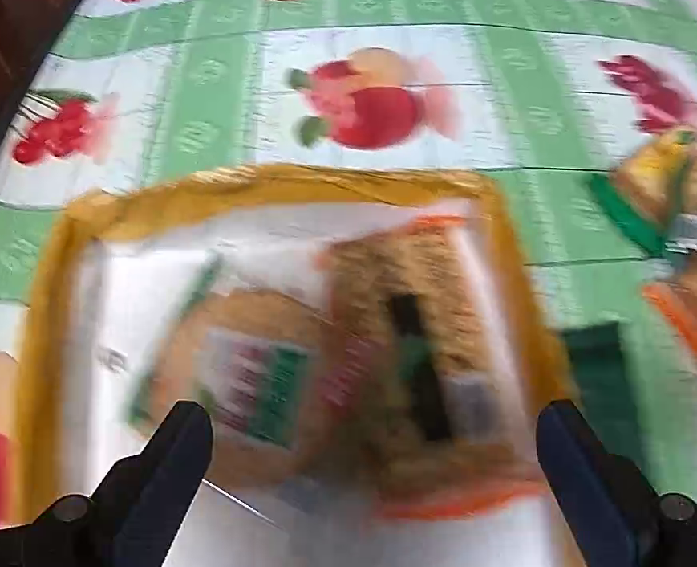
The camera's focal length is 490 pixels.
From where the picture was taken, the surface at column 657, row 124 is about 26.0 centimeters away.
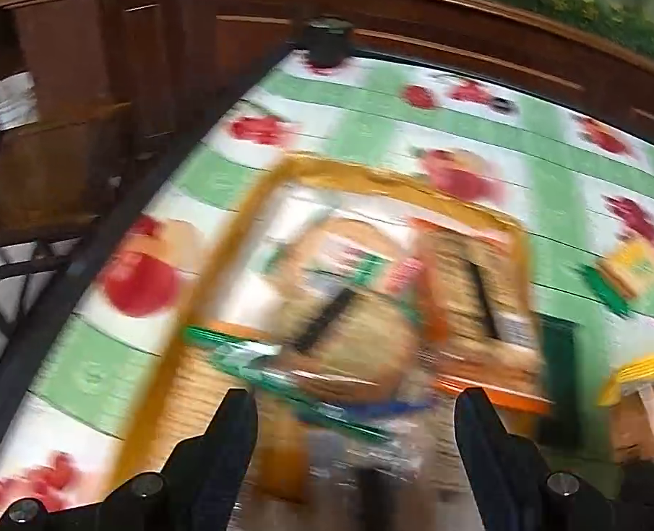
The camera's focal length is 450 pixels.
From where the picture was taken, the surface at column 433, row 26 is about 103.8 centimeters away.
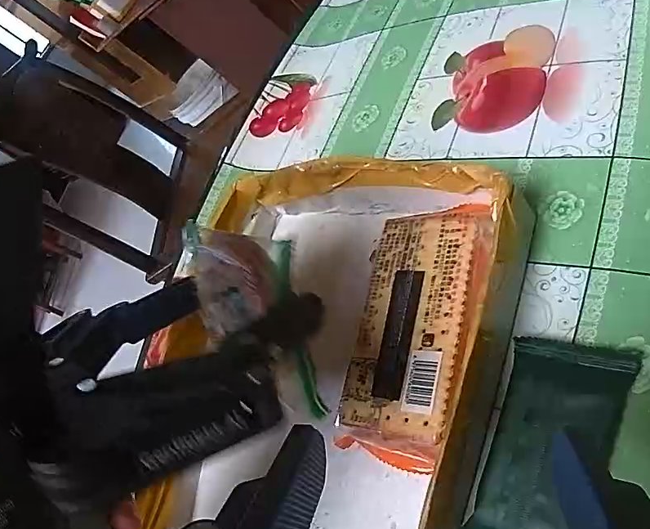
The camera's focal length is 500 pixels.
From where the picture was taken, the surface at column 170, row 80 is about 190.4 centimeters away.
